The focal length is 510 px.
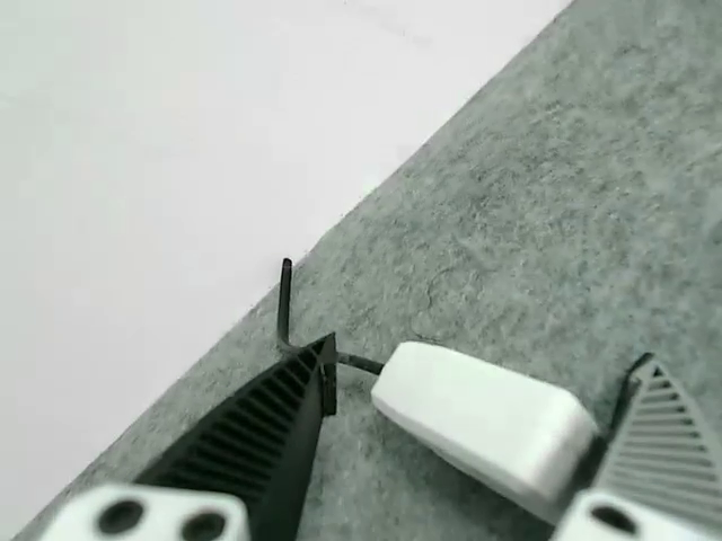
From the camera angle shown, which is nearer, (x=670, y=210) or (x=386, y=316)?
(x=670, y=210)

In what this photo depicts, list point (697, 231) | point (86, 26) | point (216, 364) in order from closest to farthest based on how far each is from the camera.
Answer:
point (697, 231) < point (216, 364) < point (86, 26)

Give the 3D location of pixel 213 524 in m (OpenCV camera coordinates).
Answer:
(-0.021, 0.036, 0.073)

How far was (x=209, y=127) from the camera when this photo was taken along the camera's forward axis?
245 mm

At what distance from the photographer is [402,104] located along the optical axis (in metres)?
0.26

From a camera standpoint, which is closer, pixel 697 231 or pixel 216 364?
pixel 697 231

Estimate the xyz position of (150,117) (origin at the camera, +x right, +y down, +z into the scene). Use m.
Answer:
(-0.099, -0.072, 0.240)

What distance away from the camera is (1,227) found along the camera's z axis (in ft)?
0.77

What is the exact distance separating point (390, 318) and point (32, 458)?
19.7 cm

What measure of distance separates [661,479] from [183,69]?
0.25 metres

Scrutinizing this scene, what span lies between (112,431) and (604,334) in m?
0.22

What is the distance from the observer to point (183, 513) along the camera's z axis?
0.07 metres

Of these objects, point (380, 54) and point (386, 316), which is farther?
point (380, 54)

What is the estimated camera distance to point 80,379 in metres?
0.25

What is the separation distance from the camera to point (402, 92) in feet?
0.85

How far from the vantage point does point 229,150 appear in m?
0.25

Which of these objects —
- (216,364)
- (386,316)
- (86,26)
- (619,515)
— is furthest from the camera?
(86,26)

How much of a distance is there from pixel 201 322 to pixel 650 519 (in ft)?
0.70

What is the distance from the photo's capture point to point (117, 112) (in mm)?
237

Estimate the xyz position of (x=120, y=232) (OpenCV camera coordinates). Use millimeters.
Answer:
(-113, -18, 241)

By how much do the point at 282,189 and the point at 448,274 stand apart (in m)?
0.11

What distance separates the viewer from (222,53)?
24.7 centimetres

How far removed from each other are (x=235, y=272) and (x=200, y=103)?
8.3 centimetres
